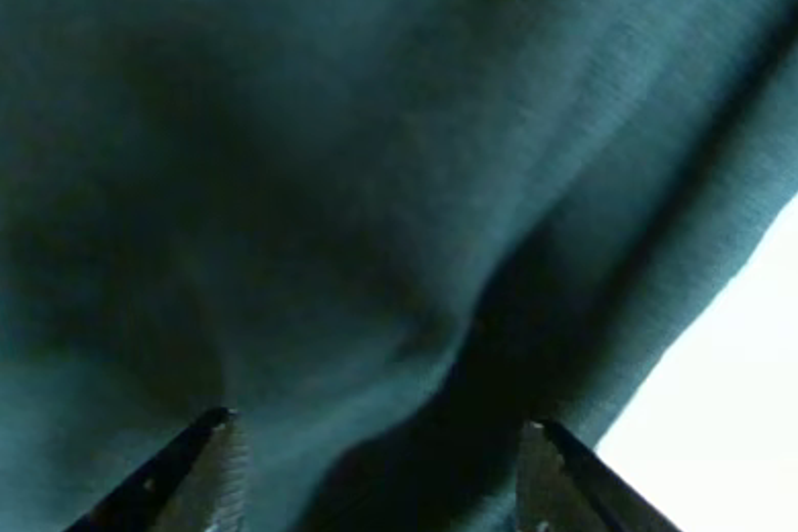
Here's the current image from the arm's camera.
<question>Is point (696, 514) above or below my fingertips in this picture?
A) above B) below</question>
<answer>B</answer>
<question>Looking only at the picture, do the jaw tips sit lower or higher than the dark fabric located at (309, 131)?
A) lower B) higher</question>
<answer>A</answer>
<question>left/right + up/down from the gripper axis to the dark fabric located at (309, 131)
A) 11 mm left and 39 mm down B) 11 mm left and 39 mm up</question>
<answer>B</answer>
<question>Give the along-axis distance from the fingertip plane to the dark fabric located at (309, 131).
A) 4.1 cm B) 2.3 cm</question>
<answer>B</answer>
